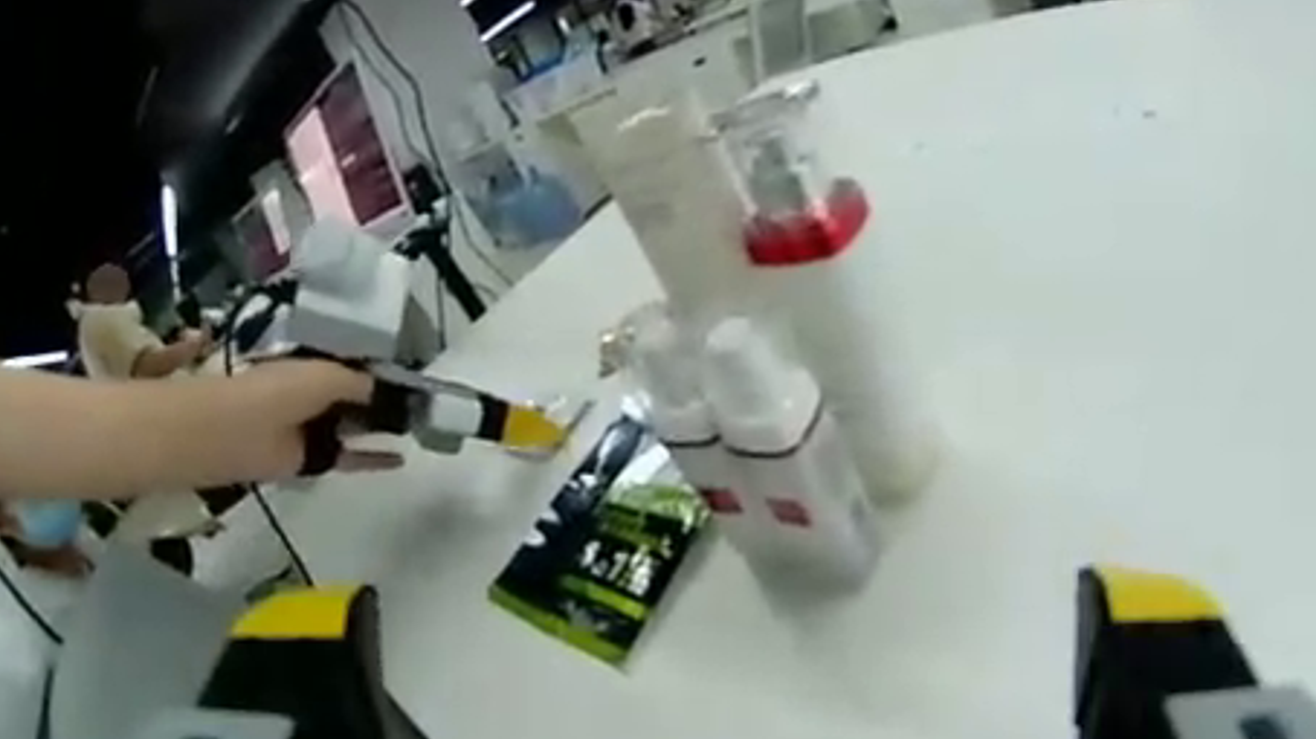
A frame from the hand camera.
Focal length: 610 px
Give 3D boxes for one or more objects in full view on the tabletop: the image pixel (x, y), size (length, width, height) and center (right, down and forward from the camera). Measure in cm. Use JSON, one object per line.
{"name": "clear bottle", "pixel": [813, 520], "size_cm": [5.2, 2.0, 11.3], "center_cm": [4.0, 4.3, 19.7]}

